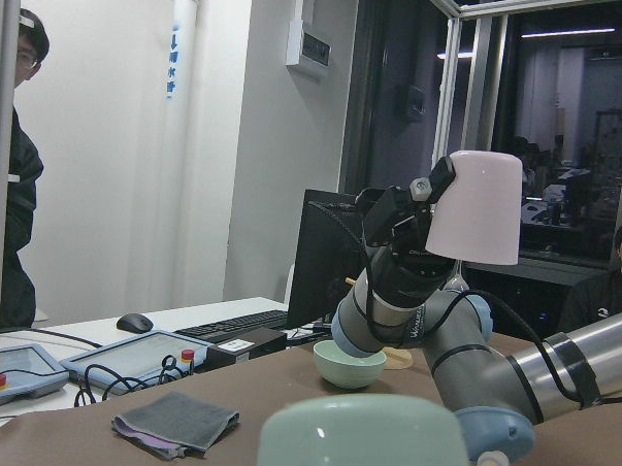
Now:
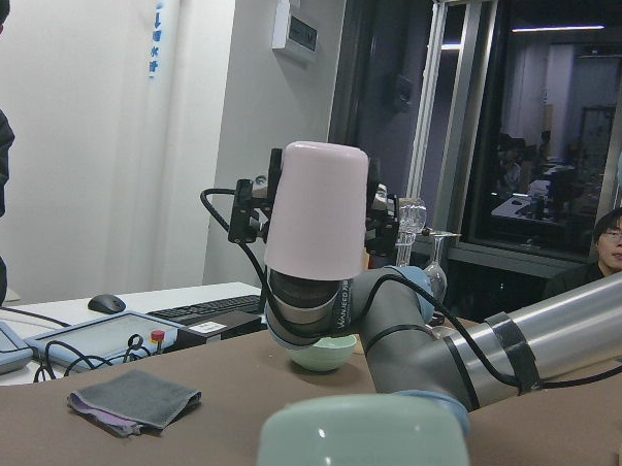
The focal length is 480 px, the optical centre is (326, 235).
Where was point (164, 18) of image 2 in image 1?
[180, 39]
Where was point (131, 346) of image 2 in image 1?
[165, 367]
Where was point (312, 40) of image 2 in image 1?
[324, 55]
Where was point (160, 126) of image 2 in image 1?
[178, 144]
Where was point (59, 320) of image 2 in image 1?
[90, 340]
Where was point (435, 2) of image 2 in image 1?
[450, 17]
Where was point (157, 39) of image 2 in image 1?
[174, 60]
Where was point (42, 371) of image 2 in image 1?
[82, 394]
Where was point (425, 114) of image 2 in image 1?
[443, 124]
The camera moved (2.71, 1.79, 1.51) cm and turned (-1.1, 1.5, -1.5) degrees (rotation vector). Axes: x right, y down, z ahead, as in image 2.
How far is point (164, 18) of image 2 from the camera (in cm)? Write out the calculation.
In image 1: (180, 39)
Lens distortion: small
Corrected for the turn = (180, 39) rotated by (1.1, -1.5, 1.5) degrees = (170, 22)
Disparity in x = 170 - 164 = 6 px, too small to triangulate
Estimated depth ≈ 244.0 cm
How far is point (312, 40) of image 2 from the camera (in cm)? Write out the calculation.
In image 1: (324, 55)
Lens distortion: small
Corrected for the turn = (324, 55) rotated by (1.1, -1.5, 1.5) degrees = (316, 44)
Disparity in x = 316 - 312 = 4 px, too small to triangulate
Estimated depth ≈ 278.9 cm
